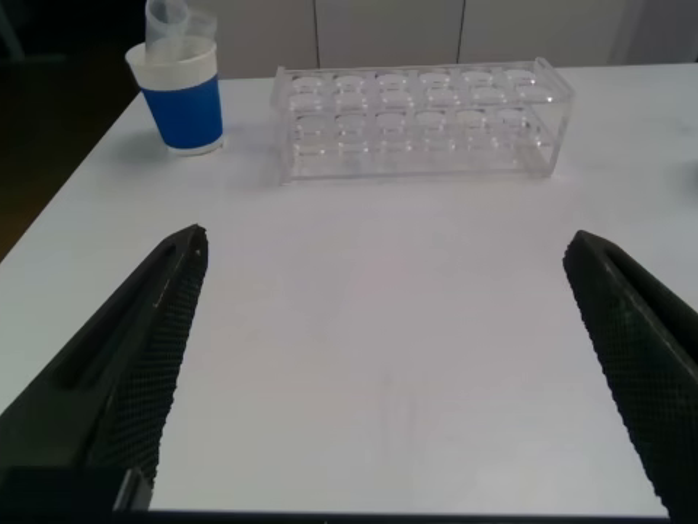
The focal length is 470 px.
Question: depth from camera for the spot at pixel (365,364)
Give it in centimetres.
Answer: 27.0 centimetres

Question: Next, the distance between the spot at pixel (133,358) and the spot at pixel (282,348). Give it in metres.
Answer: 0.205 metres

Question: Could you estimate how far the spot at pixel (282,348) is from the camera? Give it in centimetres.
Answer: 28.0 centimetres

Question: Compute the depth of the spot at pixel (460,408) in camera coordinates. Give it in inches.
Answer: 9.8 inches

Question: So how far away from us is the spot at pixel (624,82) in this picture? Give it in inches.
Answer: 21.5 inches

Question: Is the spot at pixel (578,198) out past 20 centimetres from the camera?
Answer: yes

